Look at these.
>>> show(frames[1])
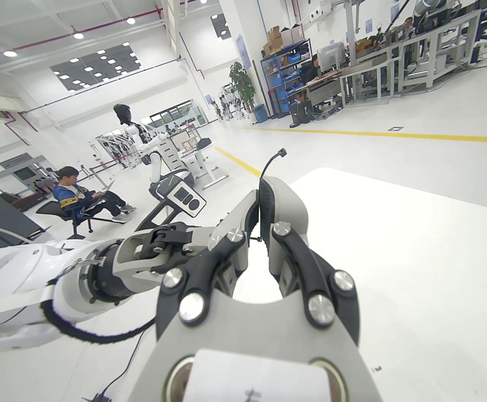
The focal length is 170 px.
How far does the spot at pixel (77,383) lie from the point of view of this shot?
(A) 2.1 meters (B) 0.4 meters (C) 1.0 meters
C
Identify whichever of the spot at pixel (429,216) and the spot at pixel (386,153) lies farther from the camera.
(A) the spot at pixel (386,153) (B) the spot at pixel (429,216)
A
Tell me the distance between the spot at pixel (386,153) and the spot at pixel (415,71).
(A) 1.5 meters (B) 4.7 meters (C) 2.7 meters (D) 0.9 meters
C
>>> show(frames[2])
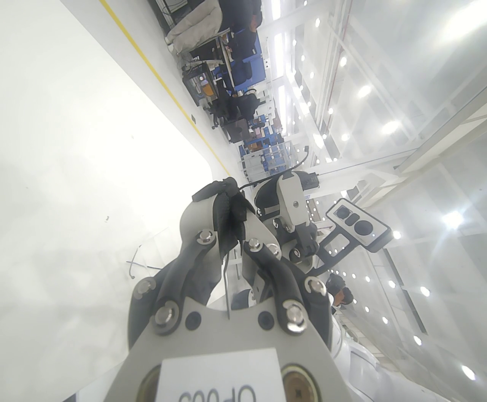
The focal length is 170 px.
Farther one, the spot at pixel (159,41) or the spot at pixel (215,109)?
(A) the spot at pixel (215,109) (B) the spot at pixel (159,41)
A
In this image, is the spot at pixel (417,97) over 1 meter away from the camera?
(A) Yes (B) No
A
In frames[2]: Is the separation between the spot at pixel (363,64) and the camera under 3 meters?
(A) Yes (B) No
B
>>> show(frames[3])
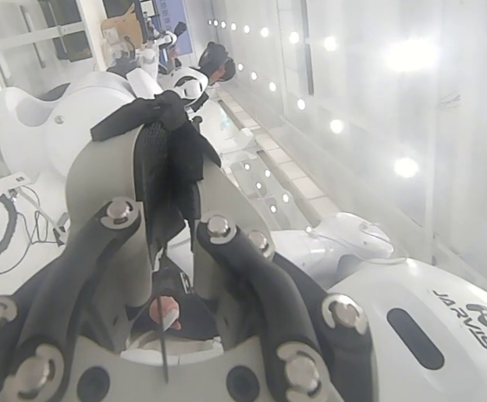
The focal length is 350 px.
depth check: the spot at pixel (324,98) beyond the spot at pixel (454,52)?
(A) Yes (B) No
A
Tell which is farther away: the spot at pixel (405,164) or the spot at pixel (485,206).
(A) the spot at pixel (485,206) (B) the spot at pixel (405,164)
B
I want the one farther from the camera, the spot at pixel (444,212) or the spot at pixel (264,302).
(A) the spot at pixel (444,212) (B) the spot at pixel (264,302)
A
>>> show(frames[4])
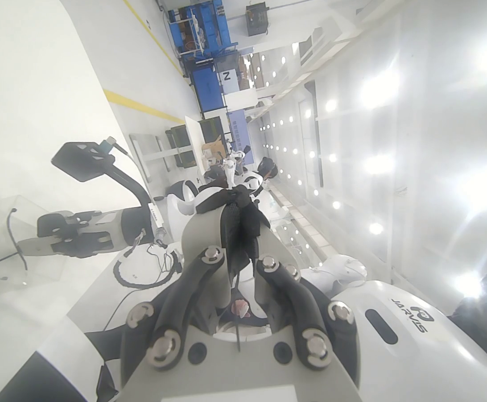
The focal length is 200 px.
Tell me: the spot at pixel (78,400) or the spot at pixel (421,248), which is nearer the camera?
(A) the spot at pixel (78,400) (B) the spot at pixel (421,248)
A
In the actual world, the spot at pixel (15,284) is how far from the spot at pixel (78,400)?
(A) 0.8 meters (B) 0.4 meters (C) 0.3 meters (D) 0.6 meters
D
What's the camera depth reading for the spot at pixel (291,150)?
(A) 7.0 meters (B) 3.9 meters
A
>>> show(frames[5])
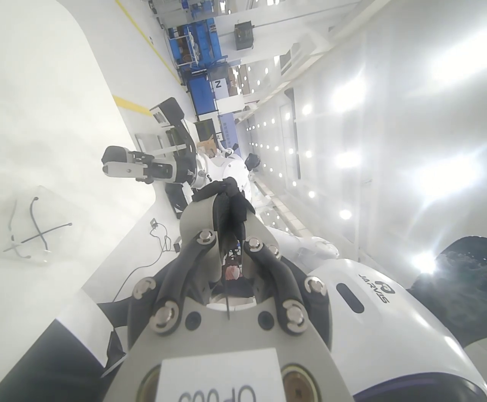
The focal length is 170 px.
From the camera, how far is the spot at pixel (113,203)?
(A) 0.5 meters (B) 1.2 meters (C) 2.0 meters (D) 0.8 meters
A
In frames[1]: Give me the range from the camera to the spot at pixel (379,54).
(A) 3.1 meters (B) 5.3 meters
A
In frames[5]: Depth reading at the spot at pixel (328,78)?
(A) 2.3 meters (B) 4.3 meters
B
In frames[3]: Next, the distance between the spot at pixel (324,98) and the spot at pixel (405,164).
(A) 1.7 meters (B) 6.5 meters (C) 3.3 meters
A
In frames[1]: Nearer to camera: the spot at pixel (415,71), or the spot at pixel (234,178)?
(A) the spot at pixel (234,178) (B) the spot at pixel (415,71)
A
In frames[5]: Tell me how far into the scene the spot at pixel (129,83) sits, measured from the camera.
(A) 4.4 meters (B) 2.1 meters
B
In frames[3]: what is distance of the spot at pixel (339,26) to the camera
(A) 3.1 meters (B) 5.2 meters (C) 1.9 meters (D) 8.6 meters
B
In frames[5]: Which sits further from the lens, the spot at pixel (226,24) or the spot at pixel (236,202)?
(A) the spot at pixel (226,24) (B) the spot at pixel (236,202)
A
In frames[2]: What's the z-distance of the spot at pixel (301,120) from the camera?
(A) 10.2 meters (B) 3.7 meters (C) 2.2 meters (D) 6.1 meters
D
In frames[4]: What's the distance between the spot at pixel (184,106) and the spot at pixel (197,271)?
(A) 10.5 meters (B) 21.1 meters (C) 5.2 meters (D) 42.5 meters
C
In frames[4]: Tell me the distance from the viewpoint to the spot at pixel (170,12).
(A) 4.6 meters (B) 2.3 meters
A
